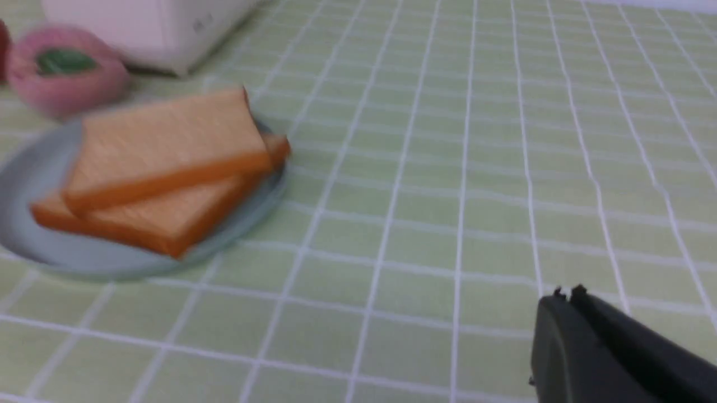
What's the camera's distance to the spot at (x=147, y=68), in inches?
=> Estimated at 19.1 in.
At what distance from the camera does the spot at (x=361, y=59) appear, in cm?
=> About 51.8 cm.
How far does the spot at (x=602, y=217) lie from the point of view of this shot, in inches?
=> Estimated at 13.5 in.
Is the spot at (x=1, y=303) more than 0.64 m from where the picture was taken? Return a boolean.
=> false
